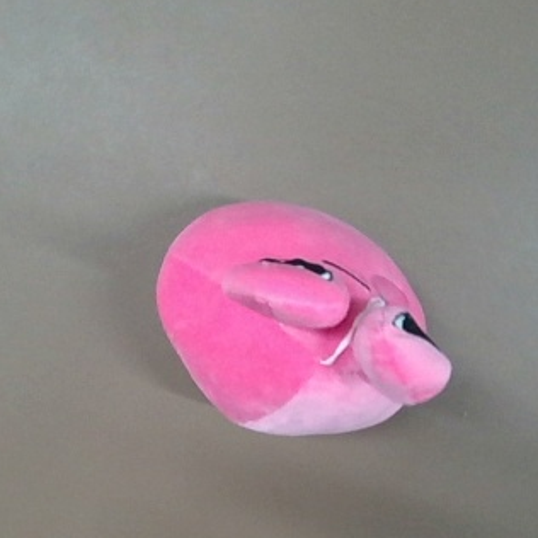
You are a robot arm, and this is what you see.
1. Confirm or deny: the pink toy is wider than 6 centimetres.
Yes
